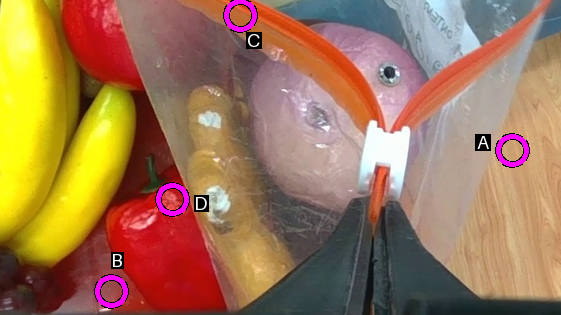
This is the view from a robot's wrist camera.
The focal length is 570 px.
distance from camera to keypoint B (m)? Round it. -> 0.38 m
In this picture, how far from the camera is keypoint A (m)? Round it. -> 0.46 m
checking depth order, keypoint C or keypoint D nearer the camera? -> Keypoint C
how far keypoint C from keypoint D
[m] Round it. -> 0.21 m
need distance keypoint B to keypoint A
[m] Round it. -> 0.33 m
